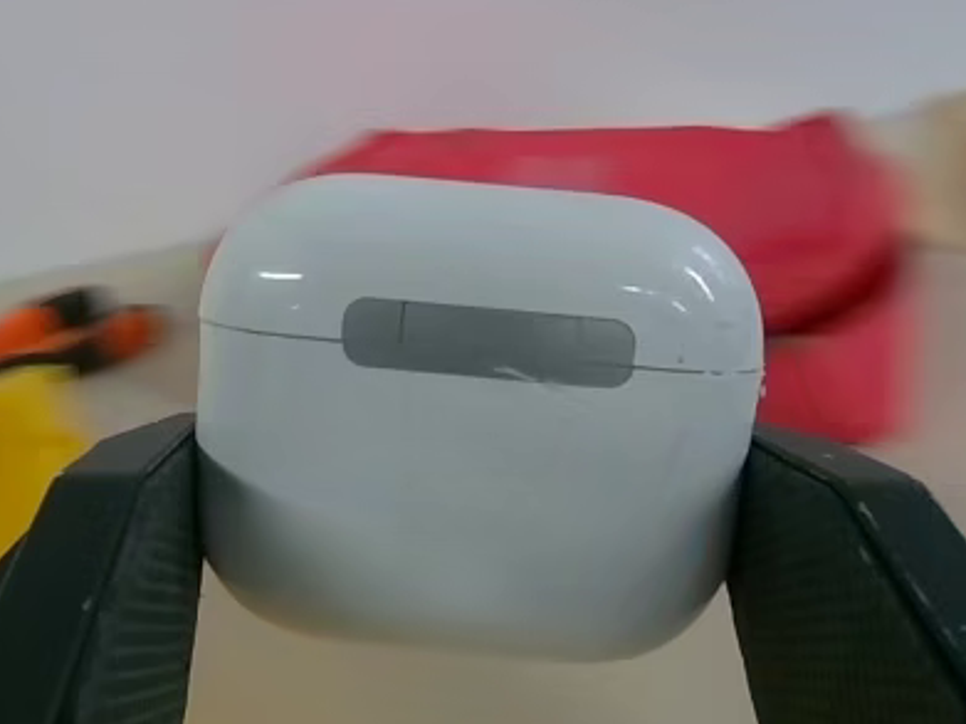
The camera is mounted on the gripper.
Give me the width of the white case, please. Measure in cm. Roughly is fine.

5 cm

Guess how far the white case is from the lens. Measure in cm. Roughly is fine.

9 cm

